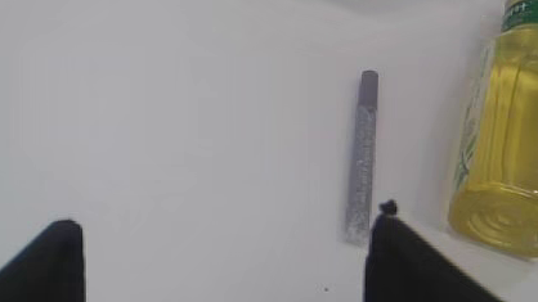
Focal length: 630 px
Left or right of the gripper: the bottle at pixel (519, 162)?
right
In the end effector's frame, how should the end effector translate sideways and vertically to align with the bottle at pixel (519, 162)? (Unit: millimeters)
161 millimeters right, 80 millimeters down
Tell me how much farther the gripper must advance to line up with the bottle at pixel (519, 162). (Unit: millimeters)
~210 millimeters
